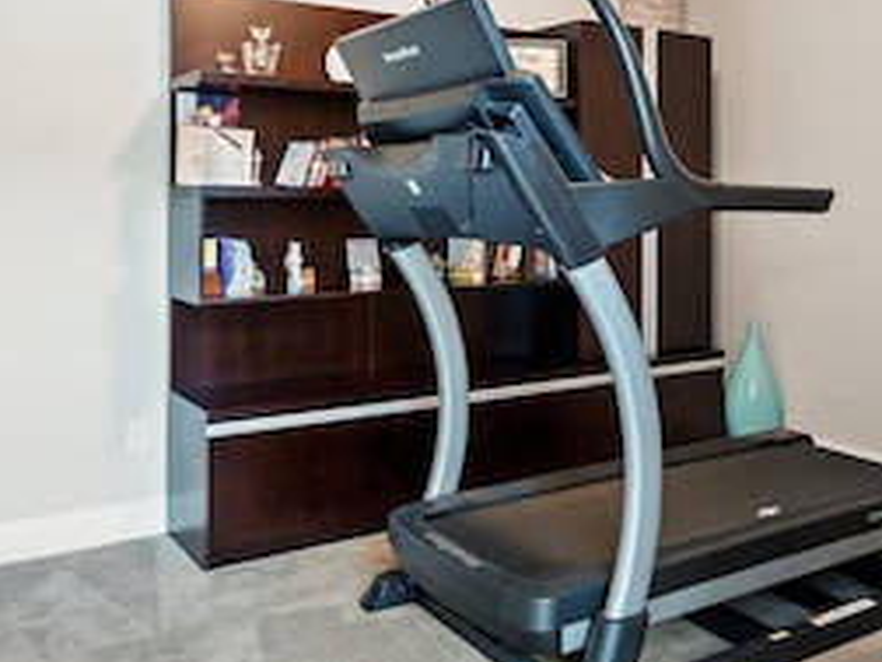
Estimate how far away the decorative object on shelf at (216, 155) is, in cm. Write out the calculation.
Opposite edges: (174, 156), (260, 156)
True span ≈ 28.9 cm
Span in pixels = 260 - 174 = 86 px
Focal length ≈ 990 px
Depth = focal length * true span / span in pixels = 990 * 28.9 / 86 = 332.7 cm
